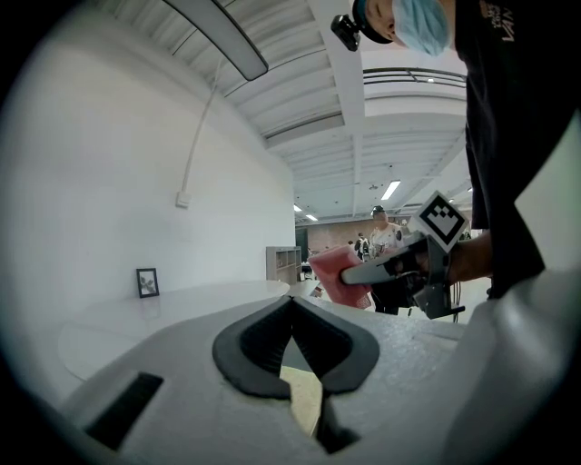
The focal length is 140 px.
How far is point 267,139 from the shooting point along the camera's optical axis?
6.240ft

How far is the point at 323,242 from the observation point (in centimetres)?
534.7

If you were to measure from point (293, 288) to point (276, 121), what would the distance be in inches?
94.62

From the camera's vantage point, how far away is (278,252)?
68.34 inches

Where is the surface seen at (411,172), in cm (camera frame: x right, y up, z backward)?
(289.9, 138.9, -249.6)

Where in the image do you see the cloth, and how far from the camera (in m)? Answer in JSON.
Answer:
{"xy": [338, 273], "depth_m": 0.201}

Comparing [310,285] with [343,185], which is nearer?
[310,285]

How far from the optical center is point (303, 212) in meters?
4.80

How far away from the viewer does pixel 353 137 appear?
67.28 inches

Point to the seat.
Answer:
[304, 398]

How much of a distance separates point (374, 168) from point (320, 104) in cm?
197.7

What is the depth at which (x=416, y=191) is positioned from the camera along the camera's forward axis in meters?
3.20

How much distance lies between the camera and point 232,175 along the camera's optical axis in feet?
4.16

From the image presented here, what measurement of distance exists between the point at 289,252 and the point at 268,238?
47.7 cm

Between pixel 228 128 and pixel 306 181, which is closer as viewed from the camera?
pixel 228 128

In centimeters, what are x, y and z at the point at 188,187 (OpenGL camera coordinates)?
(-74.4, 30.9, -83.7)

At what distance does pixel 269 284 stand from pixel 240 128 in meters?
1.74

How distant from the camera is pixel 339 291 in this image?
19.5cm

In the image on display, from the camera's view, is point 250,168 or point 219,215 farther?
point 250,168
